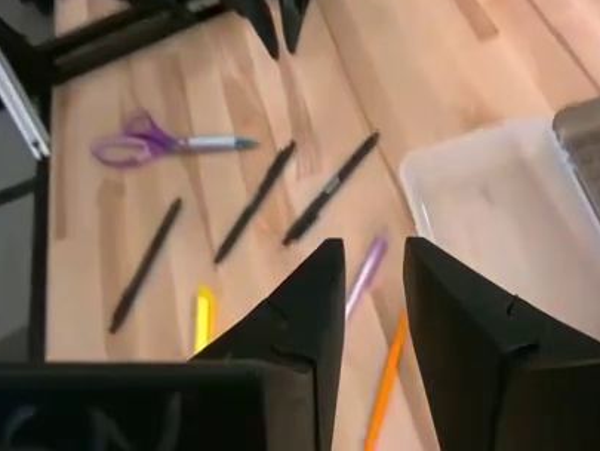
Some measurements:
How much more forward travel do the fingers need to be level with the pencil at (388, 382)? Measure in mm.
Close to 224 mm.
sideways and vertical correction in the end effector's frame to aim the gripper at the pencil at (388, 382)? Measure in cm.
The alignment correction needed for the pencil at (388, 382) in the gripper's frame is 3.1 cm to the right and 24.4 cm down.
